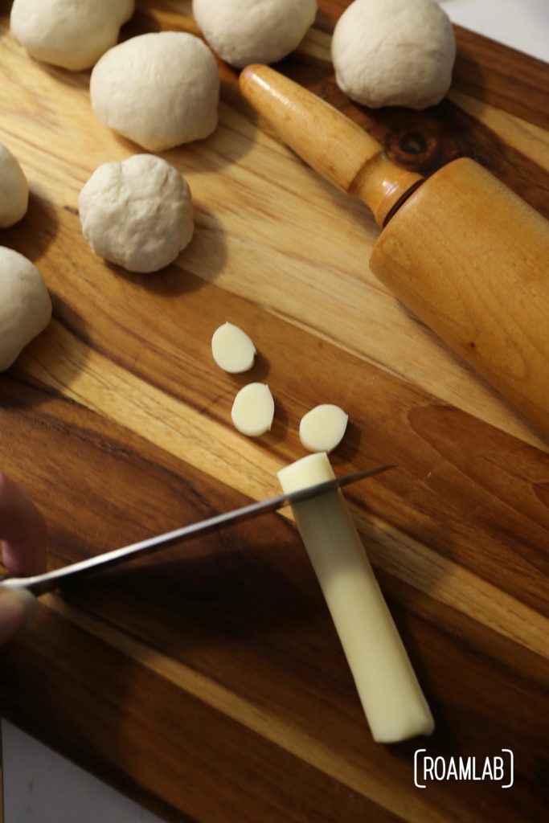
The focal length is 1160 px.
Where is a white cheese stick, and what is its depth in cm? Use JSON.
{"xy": [357, 608], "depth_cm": 39.3}
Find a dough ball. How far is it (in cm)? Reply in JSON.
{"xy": [157, 89], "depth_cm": 45.1}
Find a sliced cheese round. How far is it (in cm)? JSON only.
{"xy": [253, 410], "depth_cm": 42.8}
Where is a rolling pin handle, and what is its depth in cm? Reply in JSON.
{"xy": [329, 141], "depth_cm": 44.2}
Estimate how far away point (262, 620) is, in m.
0.408
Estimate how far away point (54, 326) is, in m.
0.446
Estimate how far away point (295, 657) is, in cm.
40.4
